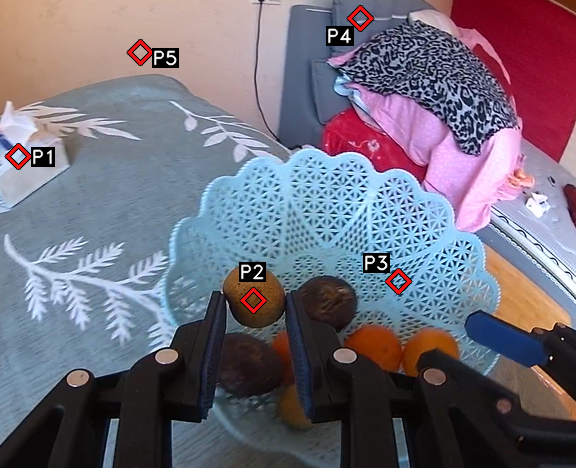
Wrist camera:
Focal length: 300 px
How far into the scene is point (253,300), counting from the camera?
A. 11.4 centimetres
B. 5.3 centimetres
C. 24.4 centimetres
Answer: A
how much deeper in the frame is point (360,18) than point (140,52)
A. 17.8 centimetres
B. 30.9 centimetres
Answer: B
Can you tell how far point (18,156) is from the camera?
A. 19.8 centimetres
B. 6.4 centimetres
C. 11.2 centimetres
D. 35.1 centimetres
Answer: A
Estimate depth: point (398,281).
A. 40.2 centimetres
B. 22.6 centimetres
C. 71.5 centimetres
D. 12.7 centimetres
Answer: B
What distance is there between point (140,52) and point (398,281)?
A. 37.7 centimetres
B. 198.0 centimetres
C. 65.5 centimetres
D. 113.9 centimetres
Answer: D
